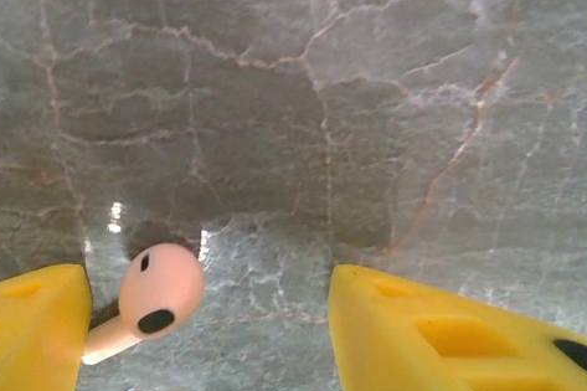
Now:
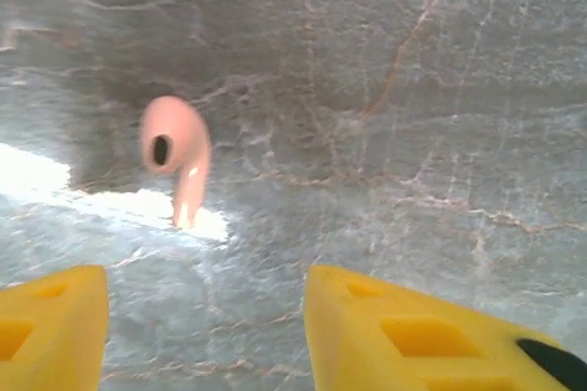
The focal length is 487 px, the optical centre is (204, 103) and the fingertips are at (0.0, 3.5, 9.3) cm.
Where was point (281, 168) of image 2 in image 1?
[292, 306]
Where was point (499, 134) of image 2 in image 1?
[541, 268]
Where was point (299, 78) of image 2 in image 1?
[316, 215]
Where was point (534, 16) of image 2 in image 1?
out of view
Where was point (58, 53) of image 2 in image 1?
[32, 192]
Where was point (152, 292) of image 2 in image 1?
out of view
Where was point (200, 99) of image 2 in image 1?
[200, 239]
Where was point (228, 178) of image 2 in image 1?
[233, 317]
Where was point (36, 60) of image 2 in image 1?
[5, 199]
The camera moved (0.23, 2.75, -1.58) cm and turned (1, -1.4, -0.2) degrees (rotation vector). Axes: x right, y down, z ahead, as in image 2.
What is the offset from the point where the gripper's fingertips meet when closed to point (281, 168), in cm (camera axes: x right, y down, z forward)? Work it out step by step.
Match in image 1: (292, 306)
Lens distortion: small
Without the rotation = (292, 306) rotated by (-1, 1.4, 0.2) degrees = (304, 317)
Disparity in y = 317 − 168 = 149 px
Pixels from centre = 317 − 103 = 214 px
Depth = (focal length × move down − pixels from centre × move ahead) ÷ disparity = (487 × 2.75 − 214 × (-1.58)) ÷ 149 = (1339.25 − (-338.12)) ÷ 149 = 1677.37 ÷ 149 = 11.3 cm
Right of the camera = (x − centre x) × depth ÷ focal length = (281 − 204) × 11.3 ÷ 487 = 1.8 cm
Down from the camera = (y − centre y) × depth ÷ focal length = (168 − 103) × 11.3 ÷ 487 = 1.5 cm
Offset = (right, down, depth) − fingertips = (1.8, 1.5, 11.3) − (0.0, 3.5, 9.3) = (1.8, -2.0, 2.0) cm
If I closed now, would that point be between the fingertips? no
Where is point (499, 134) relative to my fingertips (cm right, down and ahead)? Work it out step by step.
Match in image 1: (541, 268)
Lens distortion: small
Without the rotation = (541, 268) rotated by (-1, 1.4, 0.2) degrees = (560, 282)
Disparity in y = 282 − 134 = 148 px
Pixels from centre = 282 − 103 = 179 px
Depth = (focal length × move down − pixels from centre × move ahead) ÷ disparity = (487 × 2.75 − 179 × (-1.58)) ÷ 148 = (1339.25 − (-282.82)) ÷ 148 = 1622.07 ÷ 148 = 11.0 cm
Right of the camera = (x − centre x) × depth ÷ focal length = (499 − 204) × 11.0 ÷ 487 = 6.7 cm
Down from the camera = (y − centre y) × depth ÷ focal length = (134 − 103) × 11.0 ÷ 487 = 0.7 cm
Offset = (right, down, depth) − fingertips = (6.7, 0.7, 11.0) − (0.0, 3.5, 9.3) = (6.7, -2.8, 1.7) cm
If I closed now, would that point be between the fingertips? no
